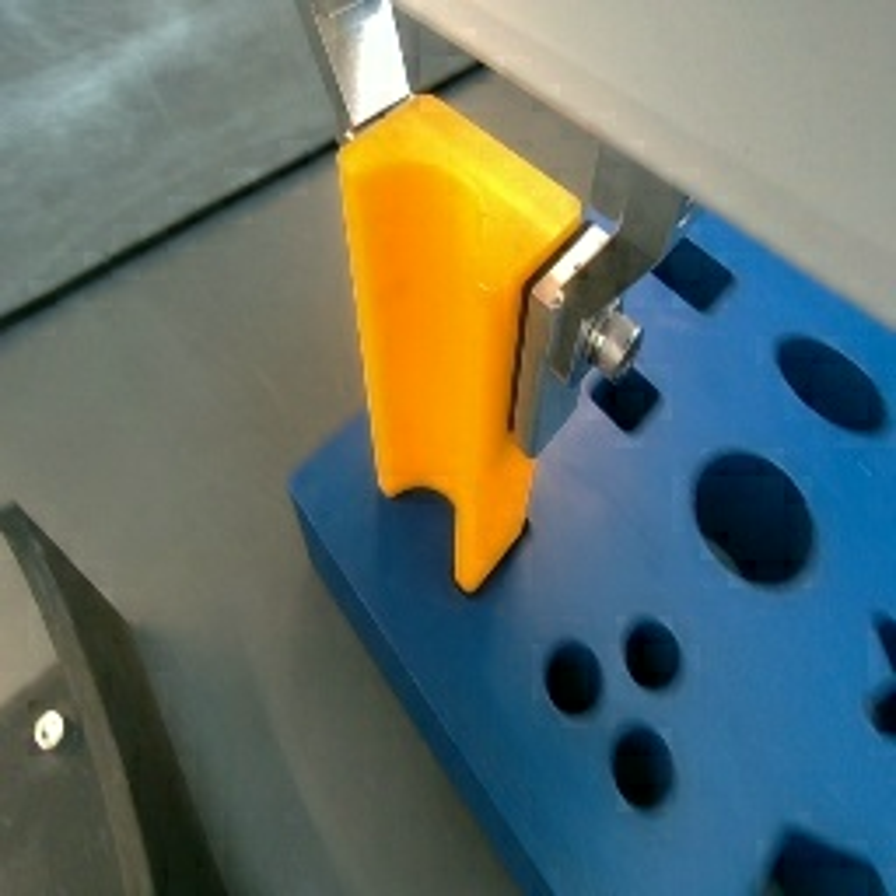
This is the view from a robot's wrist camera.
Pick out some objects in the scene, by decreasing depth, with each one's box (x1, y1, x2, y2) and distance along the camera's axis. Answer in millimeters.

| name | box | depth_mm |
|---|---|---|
| blue board with holes | [290, 217, 896, 896] | 170 |
| black plastic part | [0, 508, 228, 896] | 146 |

